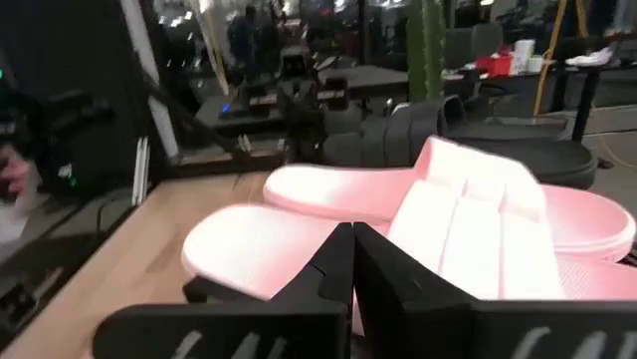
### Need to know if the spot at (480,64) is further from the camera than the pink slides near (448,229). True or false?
true

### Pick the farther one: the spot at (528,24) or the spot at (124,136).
spot at (528,24)

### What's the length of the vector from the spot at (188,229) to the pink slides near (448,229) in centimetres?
48.7

